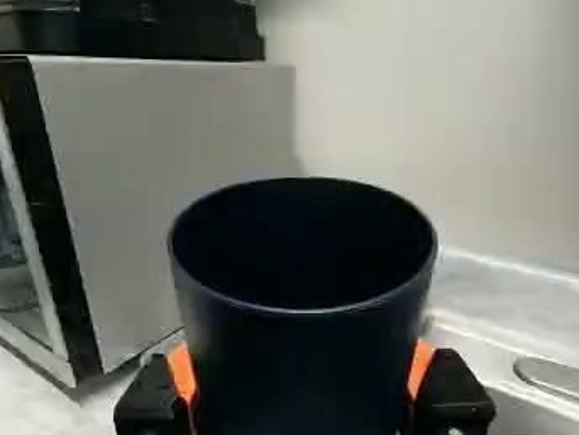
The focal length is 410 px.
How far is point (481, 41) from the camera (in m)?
0.477
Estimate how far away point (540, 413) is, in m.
0.429
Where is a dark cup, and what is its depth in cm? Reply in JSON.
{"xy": [303, 275], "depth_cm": 15.3}
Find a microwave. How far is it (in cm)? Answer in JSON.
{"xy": [43, 170], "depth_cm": 31.8}
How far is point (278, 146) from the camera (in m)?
0.571
